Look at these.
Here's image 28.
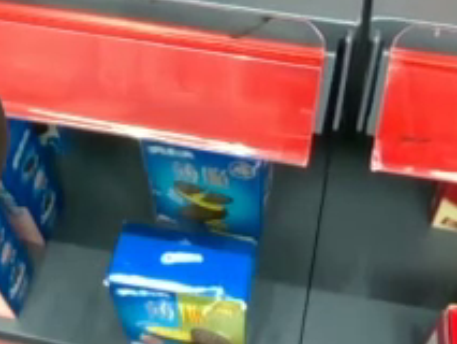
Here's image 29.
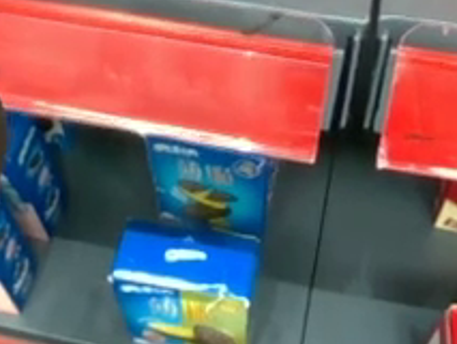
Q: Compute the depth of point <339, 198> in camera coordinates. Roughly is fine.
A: 645 mm
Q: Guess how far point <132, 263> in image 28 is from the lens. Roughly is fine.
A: 486 mm
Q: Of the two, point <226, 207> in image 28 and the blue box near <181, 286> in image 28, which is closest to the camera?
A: The blue box near <181, 286> in image 28
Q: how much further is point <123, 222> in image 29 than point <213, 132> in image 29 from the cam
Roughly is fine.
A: 382 mm
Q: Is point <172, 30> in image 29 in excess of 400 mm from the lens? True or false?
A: False
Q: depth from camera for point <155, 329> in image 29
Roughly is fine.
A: 548 mm
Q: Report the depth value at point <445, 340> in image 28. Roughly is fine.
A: 479 mm
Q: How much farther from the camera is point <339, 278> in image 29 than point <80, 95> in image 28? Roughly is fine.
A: 364 mm
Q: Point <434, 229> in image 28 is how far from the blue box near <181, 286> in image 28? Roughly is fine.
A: 261 mm
